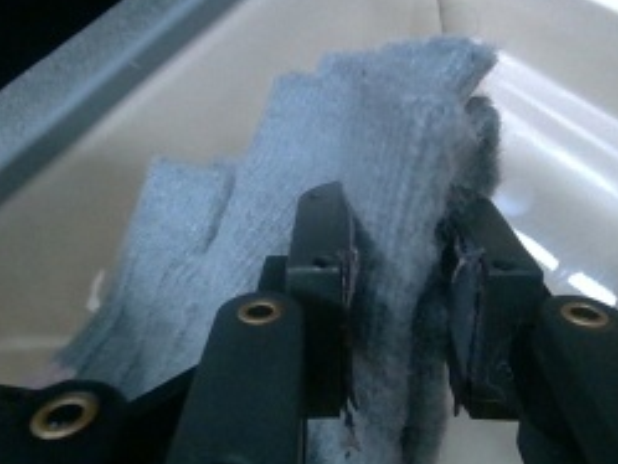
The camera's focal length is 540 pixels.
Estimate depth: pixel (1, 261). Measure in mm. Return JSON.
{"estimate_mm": 184}
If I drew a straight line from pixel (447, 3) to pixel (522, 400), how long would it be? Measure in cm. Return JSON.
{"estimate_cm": 18.9}
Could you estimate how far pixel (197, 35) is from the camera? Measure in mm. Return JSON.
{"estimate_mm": 177}
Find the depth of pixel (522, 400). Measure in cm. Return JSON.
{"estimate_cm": 7.4}
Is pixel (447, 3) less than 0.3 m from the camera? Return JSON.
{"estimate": true}
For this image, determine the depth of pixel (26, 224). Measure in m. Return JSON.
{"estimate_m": 0.181}
